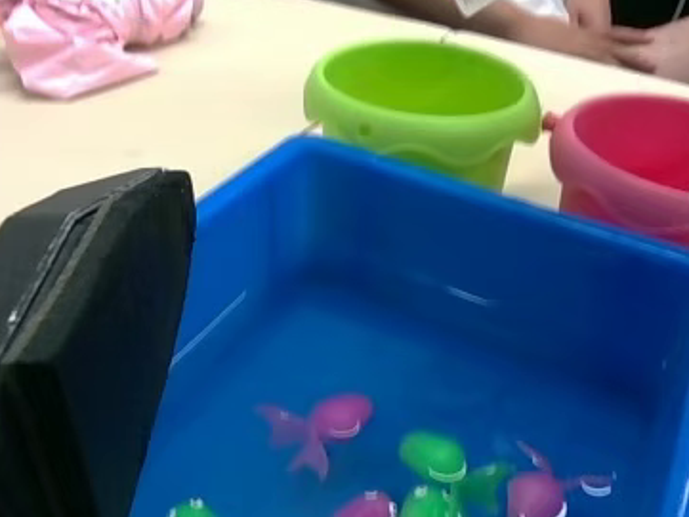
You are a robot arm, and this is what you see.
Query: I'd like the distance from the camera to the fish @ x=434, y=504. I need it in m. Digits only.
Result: 0.244
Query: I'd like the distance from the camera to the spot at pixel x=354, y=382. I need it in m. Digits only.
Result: 0.307
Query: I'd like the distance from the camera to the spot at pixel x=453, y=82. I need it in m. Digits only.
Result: 0.416
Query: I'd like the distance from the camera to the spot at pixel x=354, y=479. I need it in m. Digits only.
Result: 0.265
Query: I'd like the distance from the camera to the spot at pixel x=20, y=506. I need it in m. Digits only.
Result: 0.064
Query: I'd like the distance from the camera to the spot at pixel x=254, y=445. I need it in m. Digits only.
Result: 0.277
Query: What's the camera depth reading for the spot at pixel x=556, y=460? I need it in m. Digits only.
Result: 0.273
